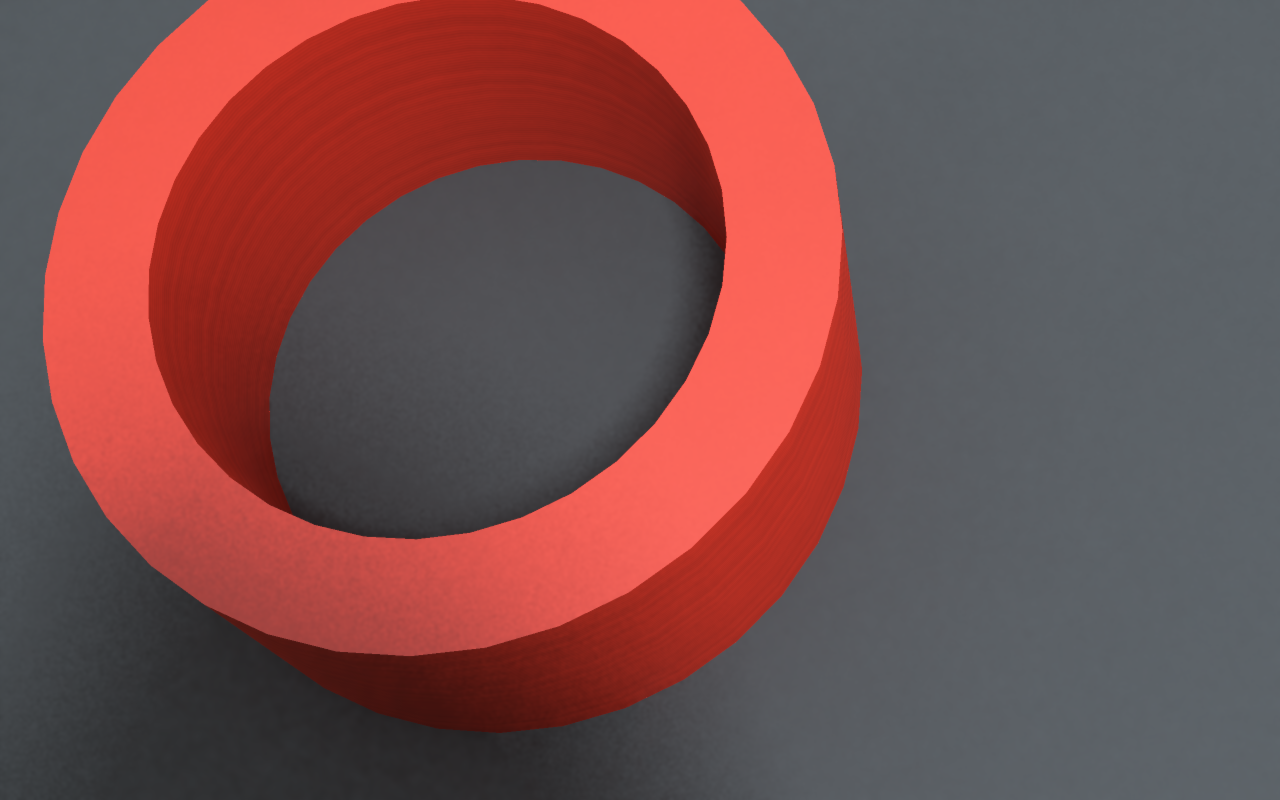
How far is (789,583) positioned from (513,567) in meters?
0.057

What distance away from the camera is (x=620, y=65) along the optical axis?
267 mm

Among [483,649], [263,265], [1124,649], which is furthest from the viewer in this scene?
[263,265]

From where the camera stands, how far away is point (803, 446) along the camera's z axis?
0.247m

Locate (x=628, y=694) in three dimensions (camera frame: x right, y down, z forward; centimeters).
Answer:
(-0.2, 4.1, 27.2)

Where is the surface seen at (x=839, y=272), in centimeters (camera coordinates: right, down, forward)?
(2.5, -1.6, 24.3)

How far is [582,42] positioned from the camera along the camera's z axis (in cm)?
26.8

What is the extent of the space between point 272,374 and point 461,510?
0.038 meters

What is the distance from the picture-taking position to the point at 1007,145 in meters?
0.298

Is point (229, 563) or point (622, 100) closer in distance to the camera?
point (229, 563)

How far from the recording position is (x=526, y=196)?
0.308 metres

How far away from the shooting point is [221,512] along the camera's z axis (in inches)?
9.62

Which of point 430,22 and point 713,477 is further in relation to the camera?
point 430,22

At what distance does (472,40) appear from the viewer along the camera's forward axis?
276 mm

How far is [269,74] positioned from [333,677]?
3.22 inches

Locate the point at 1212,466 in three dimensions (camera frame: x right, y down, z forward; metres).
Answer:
(0.080, 0.009, 0.276)

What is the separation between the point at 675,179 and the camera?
0.292m

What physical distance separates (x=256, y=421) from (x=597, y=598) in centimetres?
8.3

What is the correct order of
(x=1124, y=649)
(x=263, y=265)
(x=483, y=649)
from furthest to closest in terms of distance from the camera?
1. (x=263, y=265)
2. (x=1124, y=649)
3. (x=483, y=649)

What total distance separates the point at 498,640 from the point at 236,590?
3.4 centimetres

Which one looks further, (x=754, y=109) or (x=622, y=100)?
(x=622, y=100)

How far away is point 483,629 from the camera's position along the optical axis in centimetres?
23.4

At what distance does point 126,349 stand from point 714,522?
8.1 centimetres
